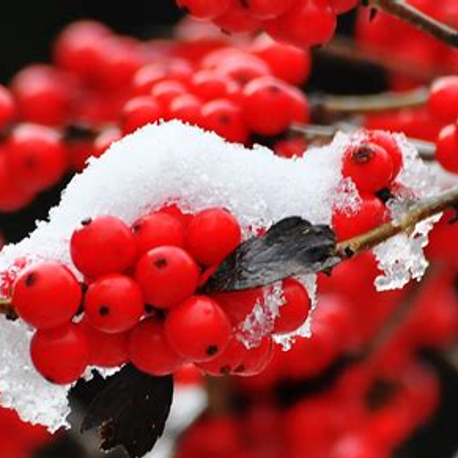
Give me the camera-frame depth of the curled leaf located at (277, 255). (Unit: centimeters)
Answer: 19.8
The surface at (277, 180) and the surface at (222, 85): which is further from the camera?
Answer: surface at (222, 85)
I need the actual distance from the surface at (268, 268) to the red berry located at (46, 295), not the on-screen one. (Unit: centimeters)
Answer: 2.6
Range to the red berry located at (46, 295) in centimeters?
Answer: 19.3
